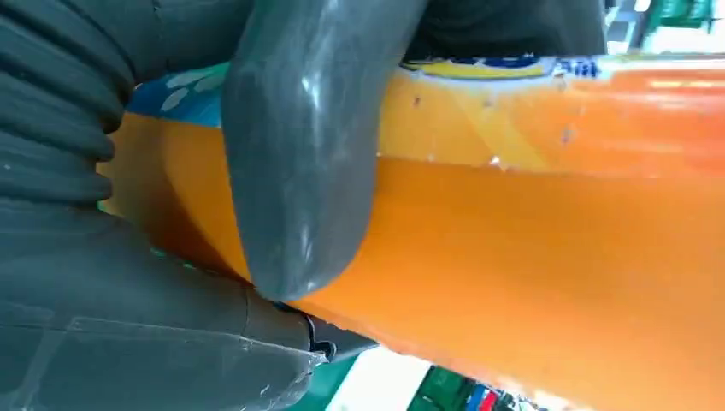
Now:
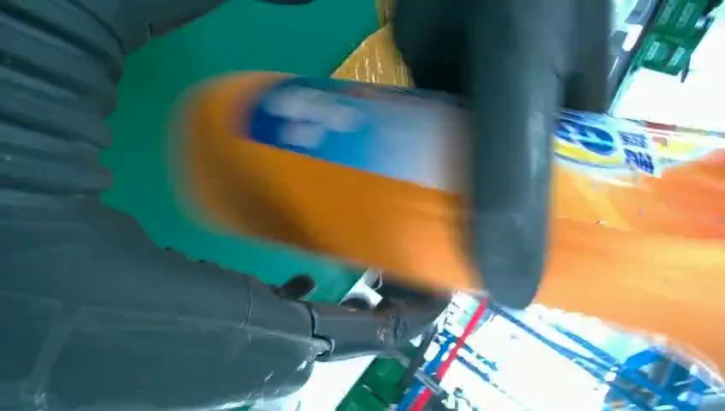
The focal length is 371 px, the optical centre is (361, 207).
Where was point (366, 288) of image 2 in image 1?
hidden
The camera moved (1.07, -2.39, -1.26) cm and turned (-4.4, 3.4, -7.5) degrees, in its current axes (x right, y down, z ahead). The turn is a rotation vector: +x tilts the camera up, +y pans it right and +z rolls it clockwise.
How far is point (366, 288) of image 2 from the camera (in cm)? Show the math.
Same point in image 1: hidden, so can't triangulate
Depth ≈ 81.2 cm
